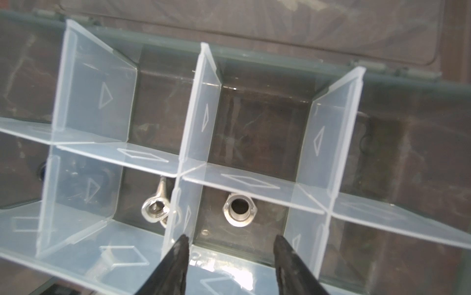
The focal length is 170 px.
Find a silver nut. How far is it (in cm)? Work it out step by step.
Position in the image: (239, 209)
Endpoints: (224, 203), (254, 217)
Apparent size = sqrt((254 - 224)^2 + (217 - 203)^2) = 33 px
True size ≈ 2.4 cm
Distance from the camera = focal length * true size / apparent size = 170 * 2.4 / 33 = 12.4 cm
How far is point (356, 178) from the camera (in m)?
0.127
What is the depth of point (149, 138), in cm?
14.4
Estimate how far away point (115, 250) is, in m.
0.113
